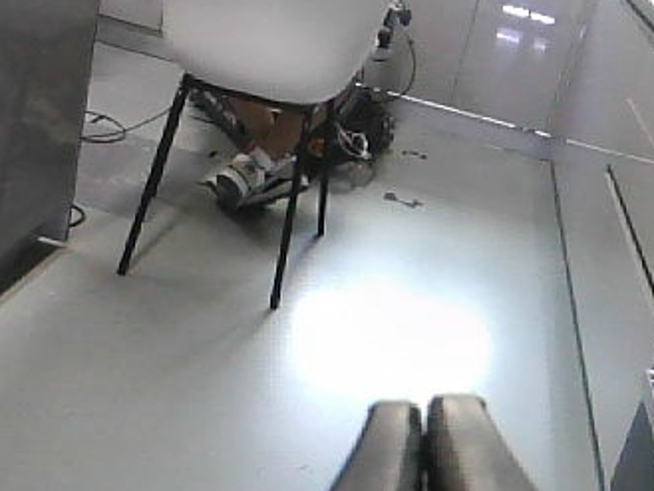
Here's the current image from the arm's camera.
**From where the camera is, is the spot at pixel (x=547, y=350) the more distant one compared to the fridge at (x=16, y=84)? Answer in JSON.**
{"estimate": true}

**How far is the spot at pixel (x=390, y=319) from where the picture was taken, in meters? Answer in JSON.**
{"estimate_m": 2.335}

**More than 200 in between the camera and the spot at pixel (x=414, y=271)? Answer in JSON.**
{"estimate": false}

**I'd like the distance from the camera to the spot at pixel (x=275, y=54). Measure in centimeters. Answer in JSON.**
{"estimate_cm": 214.3}

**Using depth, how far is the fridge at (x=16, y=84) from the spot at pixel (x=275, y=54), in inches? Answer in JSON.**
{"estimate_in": 21.5}

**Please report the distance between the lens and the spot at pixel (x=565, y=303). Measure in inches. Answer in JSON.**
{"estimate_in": 103.7}

